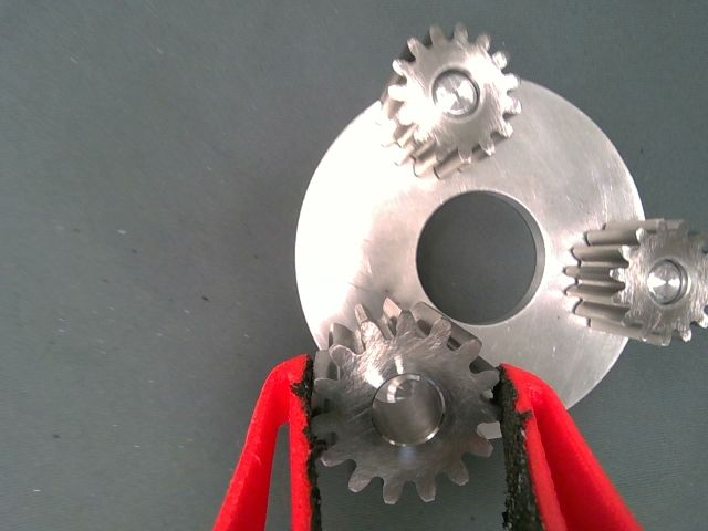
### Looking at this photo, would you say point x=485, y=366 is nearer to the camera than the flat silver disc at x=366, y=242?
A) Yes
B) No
A)

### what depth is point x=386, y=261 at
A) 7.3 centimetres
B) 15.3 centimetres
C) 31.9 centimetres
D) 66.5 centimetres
B)

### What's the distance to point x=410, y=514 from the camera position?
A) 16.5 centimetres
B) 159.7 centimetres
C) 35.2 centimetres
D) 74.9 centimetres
A)

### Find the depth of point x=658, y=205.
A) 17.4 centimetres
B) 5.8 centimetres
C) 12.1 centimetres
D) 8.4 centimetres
A)

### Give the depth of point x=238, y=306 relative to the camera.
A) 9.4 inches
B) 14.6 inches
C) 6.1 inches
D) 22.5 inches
C)

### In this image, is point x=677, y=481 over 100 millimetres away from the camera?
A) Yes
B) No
A)

